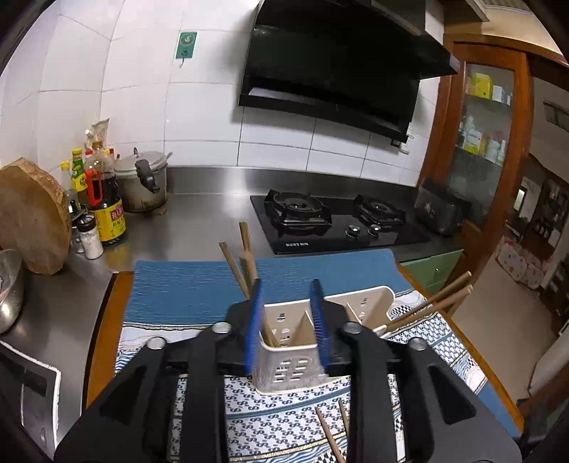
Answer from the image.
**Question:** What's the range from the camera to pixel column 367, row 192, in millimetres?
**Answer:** 1161

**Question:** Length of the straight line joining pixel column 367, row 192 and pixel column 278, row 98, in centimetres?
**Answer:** 70.2

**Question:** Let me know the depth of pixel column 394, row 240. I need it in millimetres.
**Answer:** 799

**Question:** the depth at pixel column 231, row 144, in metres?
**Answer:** 0.852

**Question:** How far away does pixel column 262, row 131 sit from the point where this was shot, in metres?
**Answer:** 0.863

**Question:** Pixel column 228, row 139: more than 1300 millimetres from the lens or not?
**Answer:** No.

